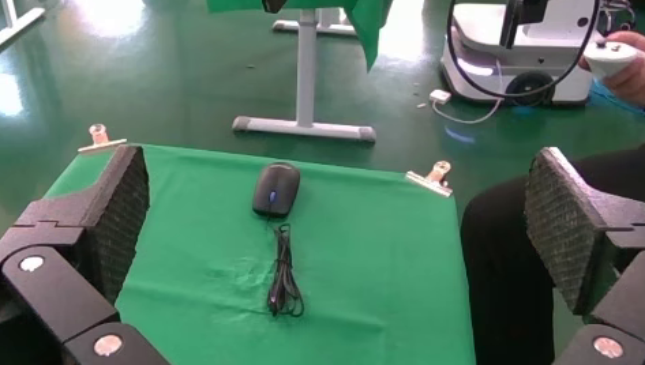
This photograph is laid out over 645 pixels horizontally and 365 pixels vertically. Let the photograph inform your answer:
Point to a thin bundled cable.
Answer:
(284, 275)

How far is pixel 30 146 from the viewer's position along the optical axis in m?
1.967

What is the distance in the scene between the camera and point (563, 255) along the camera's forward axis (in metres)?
0.137

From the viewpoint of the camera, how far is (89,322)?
3.60 inches

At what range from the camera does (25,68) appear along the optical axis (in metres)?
2.362

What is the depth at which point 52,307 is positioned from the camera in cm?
9.4

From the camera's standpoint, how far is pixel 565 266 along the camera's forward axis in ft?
0.449

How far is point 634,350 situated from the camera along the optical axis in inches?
3.38

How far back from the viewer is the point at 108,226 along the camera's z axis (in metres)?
0.128
